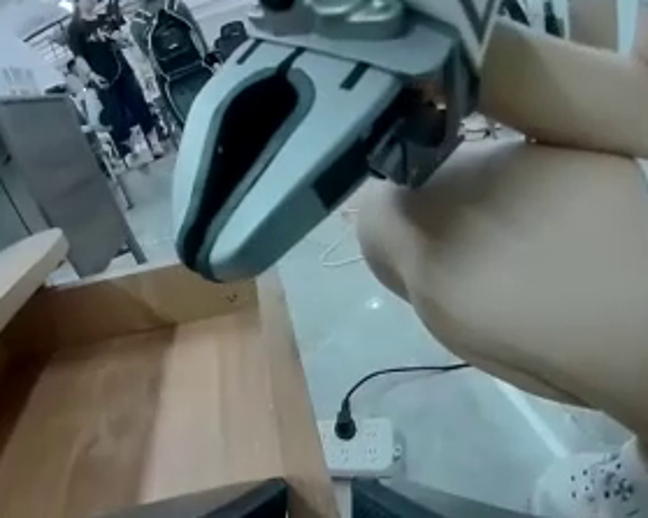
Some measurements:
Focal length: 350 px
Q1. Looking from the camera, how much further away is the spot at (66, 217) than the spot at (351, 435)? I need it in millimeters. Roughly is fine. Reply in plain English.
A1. About 339 millimeters.

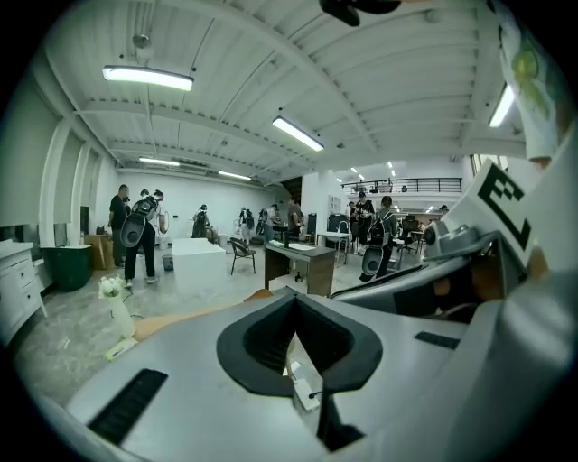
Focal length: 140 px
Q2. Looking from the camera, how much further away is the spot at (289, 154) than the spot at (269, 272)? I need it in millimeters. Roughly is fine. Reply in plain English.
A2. About 1406 millimeters.

